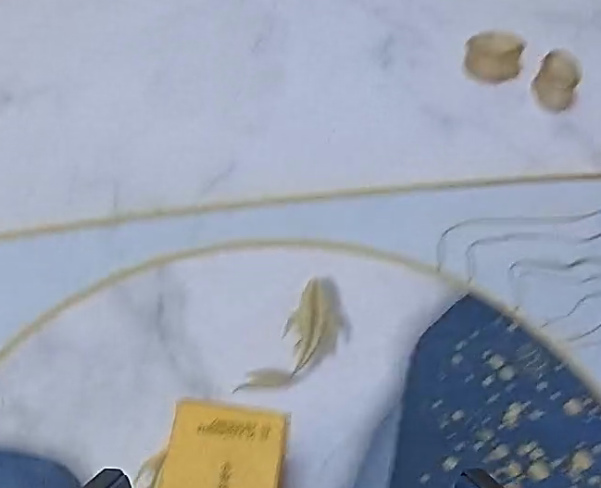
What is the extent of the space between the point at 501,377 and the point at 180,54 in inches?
8.67

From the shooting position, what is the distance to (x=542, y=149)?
12.16 inches

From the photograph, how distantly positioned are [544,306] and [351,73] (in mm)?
151

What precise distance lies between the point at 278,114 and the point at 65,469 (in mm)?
181

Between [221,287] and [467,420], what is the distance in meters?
0.10

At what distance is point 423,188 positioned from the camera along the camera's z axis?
285 mm

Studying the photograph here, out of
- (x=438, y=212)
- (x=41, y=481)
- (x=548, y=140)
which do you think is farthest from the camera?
(x=548, y=140)

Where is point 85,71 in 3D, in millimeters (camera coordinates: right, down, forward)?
(-105, -87, 326)

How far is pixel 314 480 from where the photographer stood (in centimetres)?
20.2

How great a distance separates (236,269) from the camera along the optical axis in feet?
0.83

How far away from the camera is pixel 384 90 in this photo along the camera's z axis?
0.33 meters

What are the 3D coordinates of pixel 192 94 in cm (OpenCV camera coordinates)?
(-5.0, -7.0, 31.7)

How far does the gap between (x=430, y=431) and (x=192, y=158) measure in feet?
0.49

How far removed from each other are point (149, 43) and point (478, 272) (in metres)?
0.20

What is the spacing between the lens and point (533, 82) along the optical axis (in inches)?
13.31

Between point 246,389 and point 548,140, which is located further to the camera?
point 548,140

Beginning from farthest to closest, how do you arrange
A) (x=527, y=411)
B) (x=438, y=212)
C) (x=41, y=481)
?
(x=438, y=212) > (x=527, y=411) > (x=41, y=481)

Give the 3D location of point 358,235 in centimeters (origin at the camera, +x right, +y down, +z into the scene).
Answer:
(2.2, -0.3, 26.6)

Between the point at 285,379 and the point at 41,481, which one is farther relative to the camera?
the point at 285,379

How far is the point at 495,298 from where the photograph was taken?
25.1cm

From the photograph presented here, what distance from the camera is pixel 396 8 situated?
378 millimetres

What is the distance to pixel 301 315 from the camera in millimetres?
241

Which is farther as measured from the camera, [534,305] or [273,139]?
[273,139]
